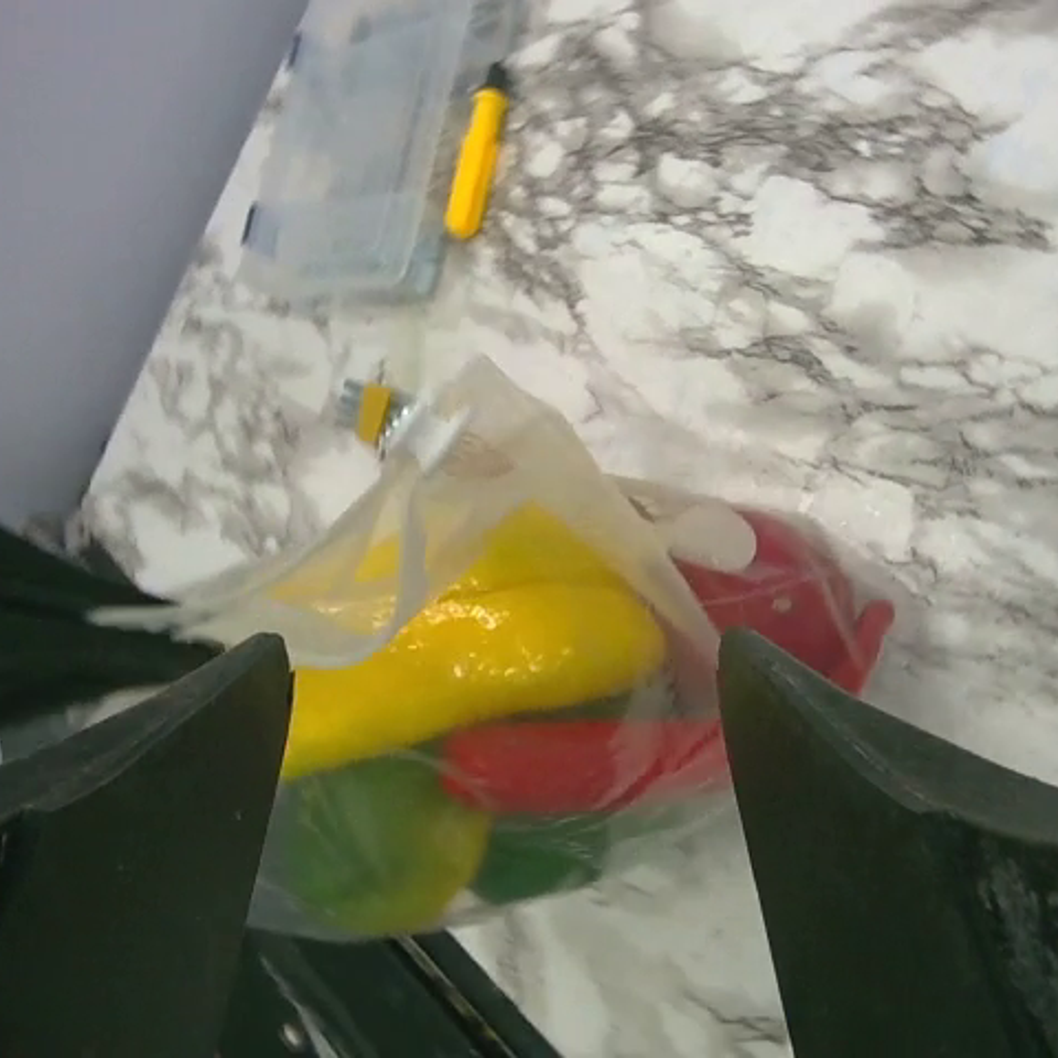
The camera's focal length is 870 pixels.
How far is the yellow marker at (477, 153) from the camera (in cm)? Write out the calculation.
Real size: about 8.9 cm
Edge pixels: (458, 239), (494, 84)
Size in the image = sqrt((494 - 458)^2 + (239 - 84)^2) = 159 px
Distance = focal length * real size / size in the image = 870 * 8.9 / 159 = 48.7 cm
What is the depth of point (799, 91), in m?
0.386
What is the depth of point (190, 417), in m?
0.610
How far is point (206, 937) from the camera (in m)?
0.110
